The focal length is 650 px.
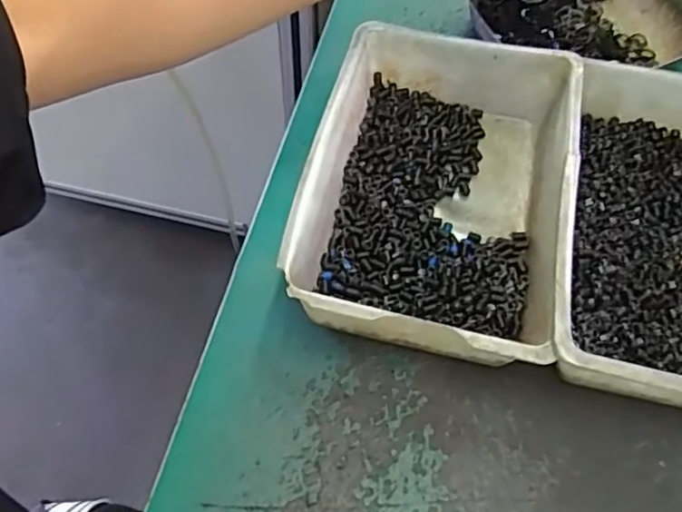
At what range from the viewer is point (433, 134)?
415 millimetres

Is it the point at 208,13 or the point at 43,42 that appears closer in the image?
the point at 43,42

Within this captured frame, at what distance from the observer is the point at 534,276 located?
354 mm

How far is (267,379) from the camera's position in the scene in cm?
34.3

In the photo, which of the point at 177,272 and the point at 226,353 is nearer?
the point at 226,353

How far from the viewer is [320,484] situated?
1.033 feet

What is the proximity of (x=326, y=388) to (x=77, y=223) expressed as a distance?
1.011 m

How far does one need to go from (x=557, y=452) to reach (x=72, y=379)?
1002 mm

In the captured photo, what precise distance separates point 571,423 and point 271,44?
60.3 centimetres

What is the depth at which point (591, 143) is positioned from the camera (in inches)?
15.82

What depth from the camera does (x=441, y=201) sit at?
0.395 metres

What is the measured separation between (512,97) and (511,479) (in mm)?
236

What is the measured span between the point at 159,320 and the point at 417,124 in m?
0.826

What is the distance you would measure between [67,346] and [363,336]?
953 millimetres

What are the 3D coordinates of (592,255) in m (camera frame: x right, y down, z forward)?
(0.137, 0.000, 0.352)

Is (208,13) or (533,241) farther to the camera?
(533,241)

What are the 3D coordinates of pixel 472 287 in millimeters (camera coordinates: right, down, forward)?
(72, 17, 355)

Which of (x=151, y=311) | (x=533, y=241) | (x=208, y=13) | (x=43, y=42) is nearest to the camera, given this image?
(x=43, y=42)

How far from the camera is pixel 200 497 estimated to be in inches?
12.28

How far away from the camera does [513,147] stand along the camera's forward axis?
0.419 meters

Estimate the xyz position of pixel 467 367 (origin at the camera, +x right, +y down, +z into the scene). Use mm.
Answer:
(67, 59, 344)

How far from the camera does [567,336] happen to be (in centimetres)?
29.5

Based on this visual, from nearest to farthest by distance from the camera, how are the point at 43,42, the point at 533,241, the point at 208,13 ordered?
the point at 43,42
the point at 208,13
the point at 533,241
